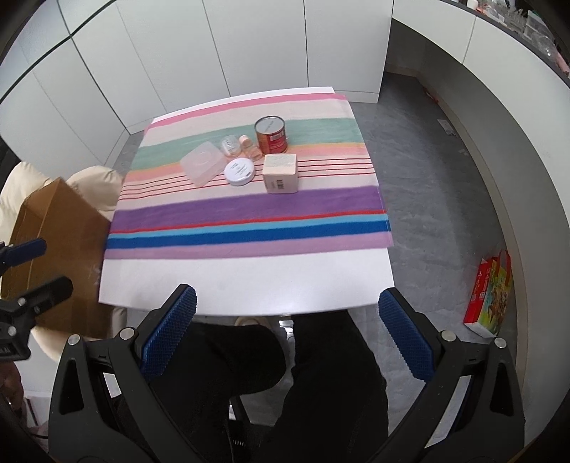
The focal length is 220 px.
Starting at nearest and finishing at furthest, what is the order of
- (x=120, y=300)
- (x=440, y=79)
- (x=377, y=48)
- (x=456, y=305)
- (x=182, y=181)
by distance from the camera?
1. (x=120, y=300)
2. (x=182, y=181)
3. (x=456, y=305)
4. (x=377, y=48)
5. (x=440, y=79)

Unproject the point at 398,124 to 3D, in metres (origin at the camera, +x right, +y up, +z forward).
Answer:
(0.653, 0.590, 1.056)

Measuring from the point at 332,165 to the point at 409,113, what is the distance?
1.170 meters

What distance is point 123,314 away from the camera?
37.7 cm

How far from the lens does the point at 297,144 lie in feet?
1.370

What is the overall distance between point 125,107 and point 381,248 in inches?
67.28

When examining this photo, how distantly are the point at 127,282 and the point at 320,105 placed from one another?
22.38 inches

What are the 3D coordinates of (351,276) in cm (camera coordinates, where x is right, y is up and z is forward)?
(9.5, -7.2, 30.3)

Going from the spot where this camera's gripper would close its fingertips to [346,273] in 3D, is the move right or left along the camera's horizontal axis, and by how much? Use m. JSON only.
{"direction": "right", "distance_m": 0.087}

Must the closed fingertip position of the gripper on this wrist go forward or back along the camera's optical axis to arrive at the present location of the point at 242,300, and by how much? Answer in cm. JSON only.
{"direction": "forward", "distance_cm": 17.3}

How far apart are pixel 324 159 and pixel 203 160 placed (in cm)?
23.3

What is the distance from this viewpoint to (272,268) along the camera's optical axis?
318 millimetres

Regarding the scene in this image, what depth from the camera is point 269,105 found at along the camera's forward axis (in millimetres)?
487

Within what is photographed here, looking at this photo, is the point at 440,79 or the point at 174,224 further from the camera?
the point at 440,79

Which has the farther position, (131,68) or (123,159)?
(123,159)

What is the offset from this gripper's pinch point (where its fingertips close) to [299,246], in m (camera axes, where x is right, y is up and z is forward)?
(0.020, 0.006, 0.199)

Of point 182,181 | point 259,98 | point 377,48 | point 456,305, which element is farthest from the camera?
point 377,48

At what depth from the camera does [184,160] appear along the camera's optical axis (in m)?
0.396

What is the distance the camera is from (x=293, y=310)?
0.291m

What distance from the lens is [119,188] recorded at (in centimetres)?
42.4

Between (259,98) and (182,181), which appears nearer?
(182,181)

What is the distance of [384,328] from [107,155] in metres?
1.847

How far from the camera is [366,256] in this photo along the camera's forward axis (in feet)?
1.025

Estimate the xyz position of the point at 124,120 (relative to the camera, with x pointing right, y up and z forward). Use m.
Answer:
(-1.198, 0.784, 1.169)

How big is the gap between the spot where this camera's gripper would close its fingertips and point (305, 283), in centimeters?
18.4

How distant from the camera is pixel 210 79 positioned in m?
1.009

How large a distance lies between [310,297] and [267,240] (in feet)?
0.350
